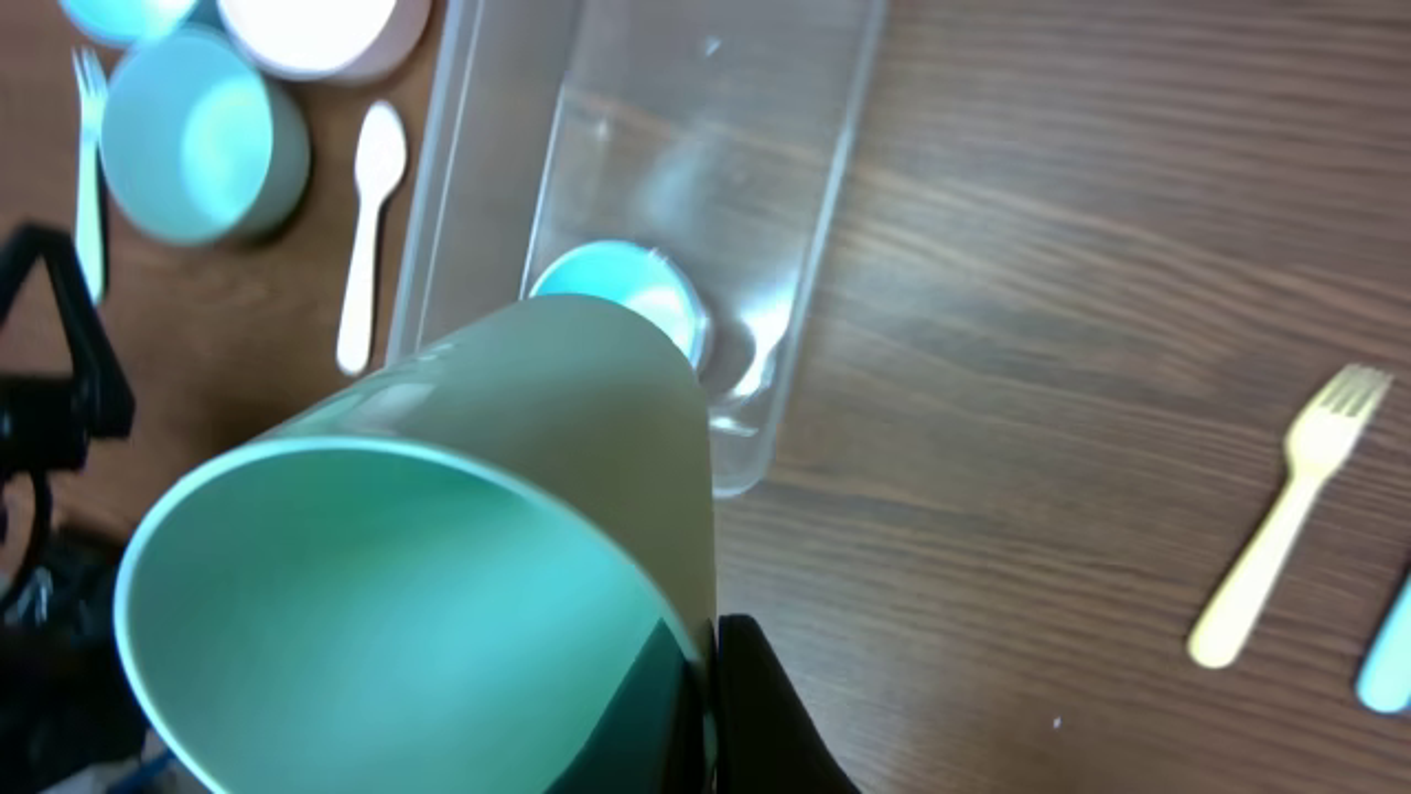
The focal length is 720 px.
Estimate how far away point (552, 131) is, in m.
0.414
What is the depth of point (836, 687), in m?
0.401
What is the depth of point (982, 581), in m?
0.380
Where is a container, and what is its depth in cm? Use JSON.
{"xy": [644, 120], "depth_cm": 40.2}
